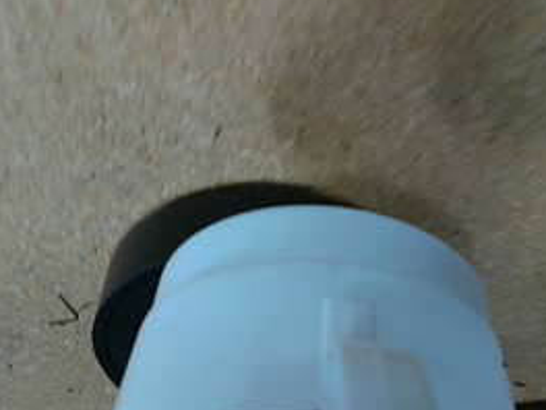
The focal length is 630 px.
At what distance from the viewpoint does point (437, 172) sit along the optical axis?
21.0 cm

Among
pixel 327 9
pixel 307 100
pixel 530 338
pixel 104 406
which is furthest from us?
pixel 104 406

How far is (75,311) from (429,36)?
180mm

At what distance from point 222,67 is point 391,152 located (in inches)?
2.42

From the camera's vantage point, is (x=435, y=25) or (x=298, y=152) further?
(x=298, y=152)

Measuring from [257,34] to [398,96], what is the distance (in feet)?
0.153

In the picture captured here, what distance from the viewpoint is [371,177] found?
21.1 centimetres

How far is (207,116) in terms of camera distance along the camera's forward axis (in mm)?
196

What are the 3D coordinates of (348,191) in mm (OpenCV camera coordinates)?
(26, -5, 216)

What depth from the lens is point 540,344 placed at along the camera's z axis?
277mm

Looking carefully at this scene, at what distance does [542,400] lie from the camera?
310 mm

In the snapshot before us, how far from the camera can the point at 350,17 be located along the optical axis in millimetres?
172

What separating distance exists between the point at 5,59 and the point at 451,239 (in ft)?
0.524

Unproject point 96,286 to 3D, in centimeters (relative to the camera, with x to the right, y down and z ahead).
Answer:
(-7.0, 3.2, 25.5)

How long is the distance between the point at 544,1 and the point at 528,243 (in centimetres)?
9.7

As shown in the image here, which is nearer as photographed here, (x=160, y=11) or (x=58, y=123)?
(x=160, y=11)

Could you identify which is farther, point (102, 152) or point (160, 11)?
point (102, 152)

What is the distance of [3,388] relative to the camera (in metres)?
0.310

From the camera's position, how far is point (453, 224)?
226mm

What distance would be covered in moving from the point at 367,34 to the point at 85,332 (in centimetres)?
17.9

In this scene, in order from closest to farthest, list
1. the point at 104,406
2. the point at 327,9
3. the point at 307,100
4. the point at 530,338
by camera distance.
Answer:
the point at 327,9 < the point at 307,100 < the point at 530,338 < the point at 104,406

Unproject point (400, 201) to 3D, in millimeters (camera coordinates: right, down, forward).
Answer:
(44, -1, 219)

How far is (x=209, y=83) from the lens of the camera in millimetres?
187
